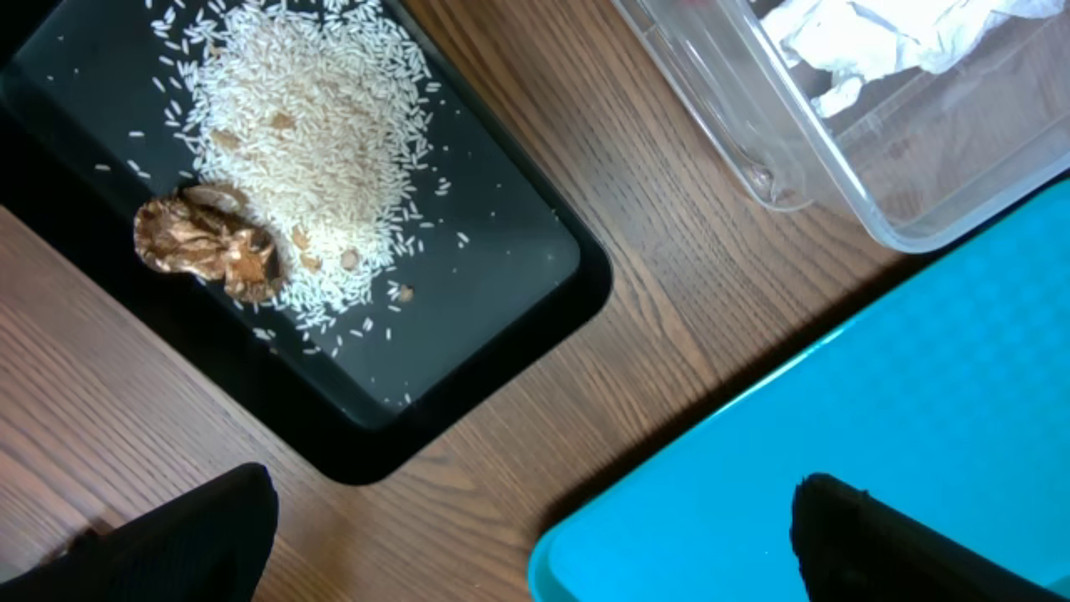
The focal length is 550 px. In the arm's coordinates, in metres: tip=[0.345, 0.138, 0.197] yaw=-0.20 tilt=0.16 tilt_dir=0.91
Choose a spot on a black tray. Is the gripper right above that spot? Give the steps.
Black tray: pixel (510, 291)
Where the gripper would land: (509, 248)
Gap right in the image ≈ 0.001 m
Gap up in the image ≈ -0.024 m
Image right, in the arm's axes = (cos(yaw), sin(yaw)) = (cos(-0.20), sin(-0.20)) = (0.980, -0.199)
Image up, in the arm's axes = (-sin(yaw), cos(yaw)) = (0.199, 0.980)
Move = gap right · image right + gap up · image up = 0.001 · (0.980, -0.199) + (-0.024) · (0.199, 0.980) = (-0.004, -0.024) m
Goal = tip + move = (0.345, 0.138) + (-0.004, -0.024) = (0.341, 0.114) m
Length of the move = √((-0.004)² + (-0.024)²) = 0.024 m
Lined up (within 0.02 m)? 0.024 ≥ 0.02, so no
